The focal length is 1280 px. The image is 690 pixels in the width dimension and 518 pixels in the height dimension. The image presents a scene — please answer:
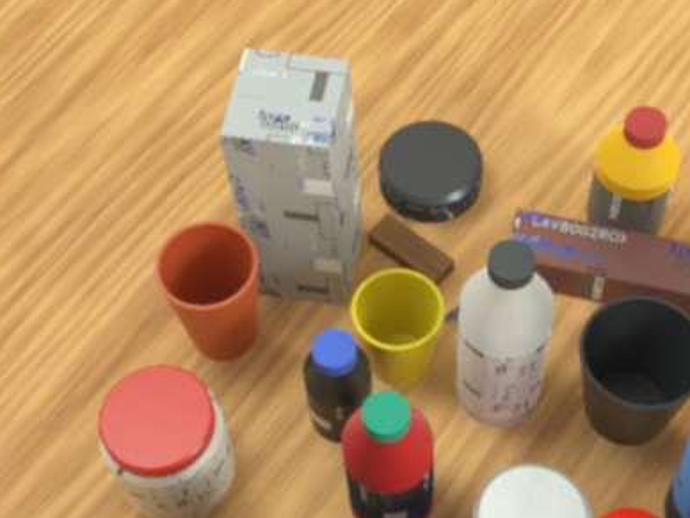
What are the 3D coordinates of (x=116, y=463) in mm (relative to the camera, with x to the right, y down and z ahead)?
(-154, 138, 863)

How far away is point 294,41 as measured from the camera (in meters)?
1.159

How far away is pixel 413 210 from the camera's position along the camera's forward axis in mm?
1033

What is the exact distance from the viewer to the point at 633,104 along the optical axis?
1101 mm

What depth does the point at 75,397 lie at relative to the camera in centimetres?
98.4

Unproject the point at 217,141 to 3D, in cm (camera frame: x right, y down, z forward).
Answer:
(-11.0, -10.1, 110.5)

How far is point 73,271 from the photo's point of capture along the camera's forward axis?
104.4cm

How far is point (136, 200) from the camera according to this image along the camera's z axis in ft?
3.535

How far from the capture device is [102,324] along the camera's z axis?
3.335 feet

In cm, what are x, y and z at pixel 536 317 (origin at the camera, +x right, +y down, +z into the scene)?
(12.4, 3.8, 83.6)

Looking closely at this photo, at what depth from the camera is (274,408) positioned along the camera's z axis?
3.184ft

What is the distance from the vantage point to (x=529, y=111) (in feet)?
3.620
